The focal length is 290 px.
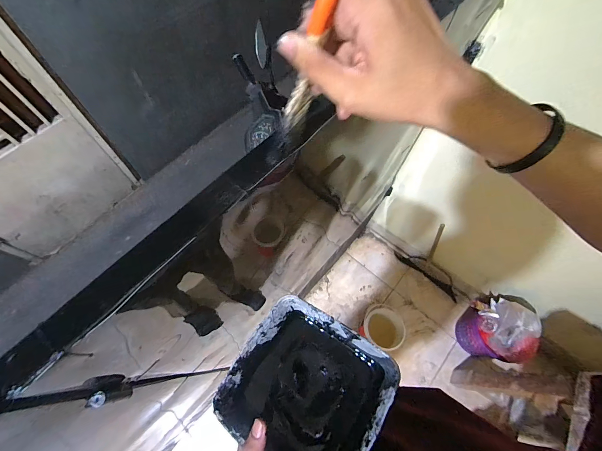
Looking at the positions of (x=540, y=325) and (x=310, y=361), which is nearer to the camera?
(x=310, y=361)

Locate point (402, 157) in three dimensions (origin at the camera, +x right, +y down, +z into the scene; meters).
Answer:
(0.446, -0.300, 1.282)

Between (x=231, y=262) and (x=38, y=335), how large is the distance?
107.9 cm

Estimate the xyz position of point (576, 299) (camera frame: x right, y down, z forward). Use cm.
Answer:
(97.3, 26.3, 105.2)

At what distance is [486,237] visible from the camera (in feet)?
4.087

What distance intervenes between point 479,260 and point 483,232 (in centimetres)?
17.6

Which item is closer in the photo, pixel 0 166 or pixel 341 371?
pixel 341 371

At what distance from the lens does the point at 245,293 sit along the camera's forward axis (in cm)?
135.0

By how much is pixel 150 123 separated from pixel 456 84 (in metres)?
1.952

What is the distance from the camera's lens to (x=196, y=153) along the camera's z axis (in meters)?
2.302

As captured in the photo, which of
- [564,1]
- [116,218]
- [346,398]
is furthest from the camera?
[116,218]

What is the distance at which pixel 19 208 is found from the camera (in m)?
1.425

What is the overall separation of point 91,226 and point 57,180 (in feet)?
1.235

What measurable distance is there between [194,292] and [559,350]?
1.572 m

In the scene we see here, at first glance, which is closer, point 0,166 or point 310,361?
point 310,361

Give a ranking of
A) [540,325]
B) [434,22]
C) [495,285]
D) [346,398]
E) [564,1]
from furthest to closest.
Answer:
[495,285] → [540,325] → [564,1] → [346,398] → [434,22]

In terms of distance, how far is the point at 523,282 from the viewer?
122.6 centimetres

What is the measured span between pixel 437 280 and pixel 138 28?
2.038 m

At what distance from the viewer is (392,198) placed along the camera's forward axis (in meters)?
1.467

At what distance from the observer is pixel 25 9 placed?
0.995 meters

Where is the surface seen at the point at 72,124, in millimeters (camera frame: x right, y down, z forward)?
(-1127, -497, 1388)

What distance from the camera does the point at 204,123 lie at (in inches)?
88.34

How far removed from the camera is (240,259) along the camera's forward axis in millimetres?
1331
